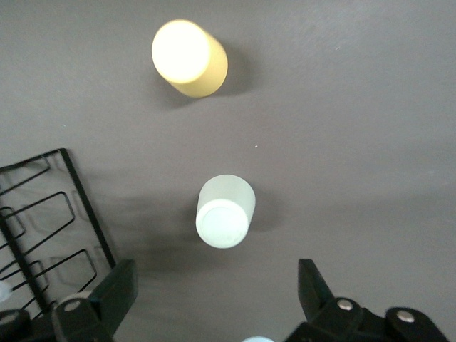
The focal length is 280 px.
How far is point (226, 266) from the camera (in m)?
0.40
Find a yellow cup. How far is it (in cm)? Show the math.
Location: (189, 57)
Opposite edges: (168, 83), (209, 34)
Size in pixels = √((209 - 168)² + (83 - 34)²) = 64 px
Actual size ≈ 6.2 cm
Distance from the camera = focal length × actual size / size in pixels = 280 × 6.2 / 64 = 27.1 cm
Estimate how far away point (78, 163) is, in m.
0.37
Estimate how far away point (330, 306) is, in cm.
10.5
